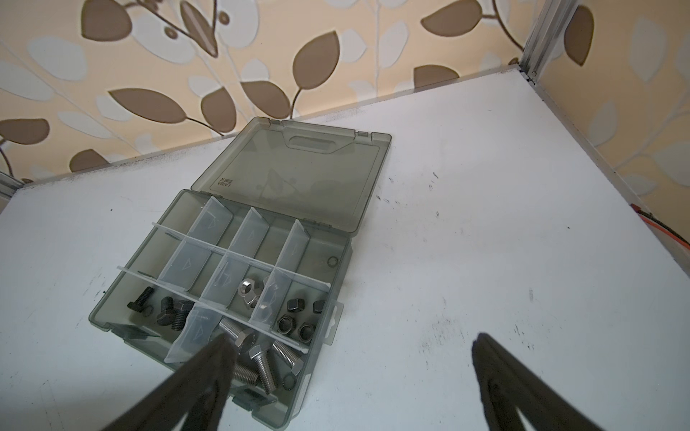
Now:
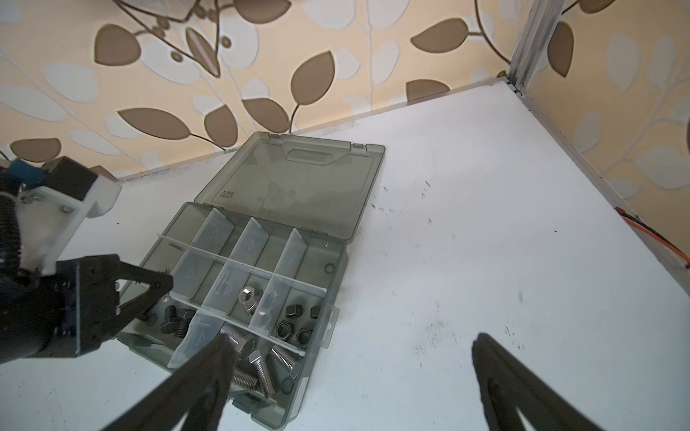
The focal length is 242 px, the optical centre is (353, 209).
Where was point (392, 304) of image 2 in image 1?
[398, 299]
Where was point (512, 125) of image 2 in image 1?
[524, 116]
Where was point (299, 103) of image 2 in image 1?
[301, 88]
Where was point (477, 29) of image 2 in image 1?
[491, 12]
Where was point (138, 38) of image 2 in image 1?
[129, 11]
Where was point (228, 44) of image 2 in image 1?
[226, 21]
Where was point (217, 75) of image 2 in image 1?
[214, 55]
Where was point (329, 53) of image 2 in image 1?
[334, 33]
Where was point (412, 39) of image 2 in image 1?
[422, 20]
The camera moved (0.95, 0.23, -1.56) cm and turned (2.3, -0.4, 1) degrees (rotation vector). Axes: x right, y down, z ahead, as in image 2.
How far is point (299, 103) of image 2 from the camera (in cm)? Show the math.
Match in image 1: (301, 88)
Lens distortion: small, but non-square pixels can throw off triangulation
Depth ≈ 51.7 cm
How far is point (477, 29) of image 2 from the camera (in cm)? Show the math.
Match in image 1: (491, 12)
Lens distortion: small, but non-square pixels can throw off triangulation
Depth ≈ 45.8 cm
